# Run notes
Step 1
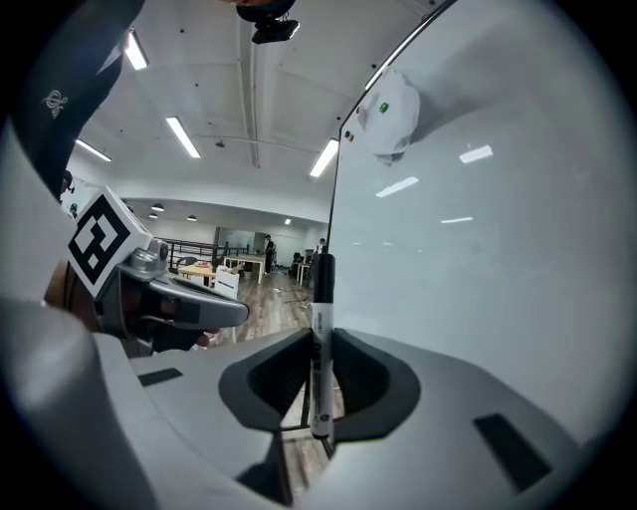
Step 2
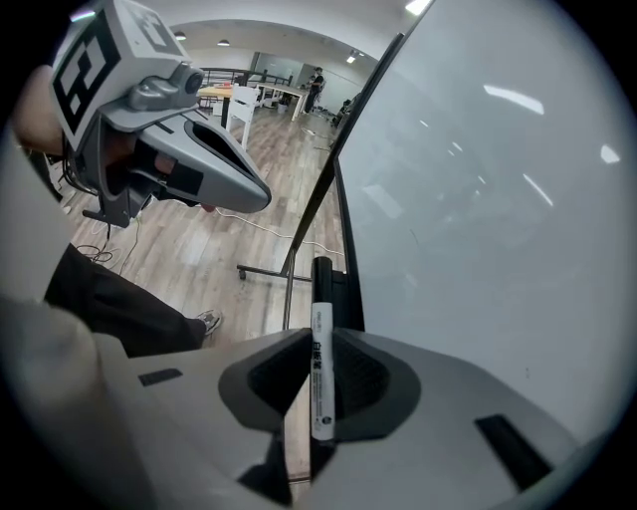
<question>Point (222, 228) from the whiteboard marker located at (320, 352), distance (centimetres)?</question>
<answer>roughly 121.0cm</answer>
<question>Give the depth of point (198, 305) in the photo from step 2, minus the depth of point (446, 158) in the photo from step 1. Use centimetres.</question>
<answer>55.1cm</answer>
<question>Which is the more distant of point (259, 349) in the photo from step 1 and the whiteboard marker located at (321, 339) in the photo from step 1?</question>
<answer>the whiteboard marker located at (321, 339) in the photo from step 1</answer>
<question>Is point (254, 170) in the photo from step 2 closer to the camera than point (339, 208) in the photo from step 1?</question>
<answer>yep</answer>
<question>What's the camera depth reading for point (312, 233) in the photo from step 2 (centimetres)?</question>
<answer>roughly 134.8cm</answer>
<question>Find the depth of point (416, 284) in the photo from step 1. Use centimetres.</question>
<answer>roughly 20.9cm</answer>
